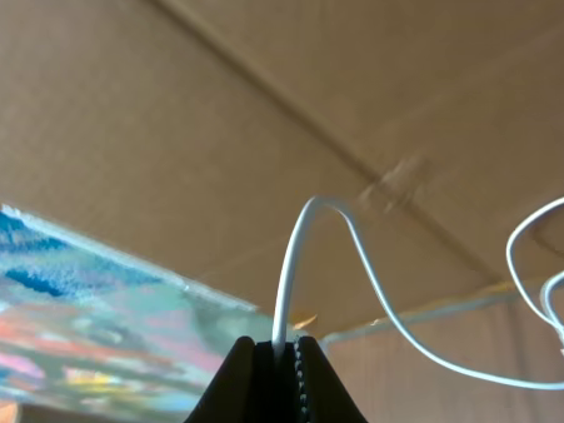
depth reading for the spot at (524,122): 19.5 cm
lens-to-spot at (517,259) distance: 29.9 cm
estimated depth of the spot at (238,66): 18.1 cm
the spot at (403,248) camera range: 29.9 cm
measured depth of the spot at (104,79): 19.1 cm
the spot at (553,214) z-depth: 25.1 cm
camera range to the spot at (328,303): 38.9 cm
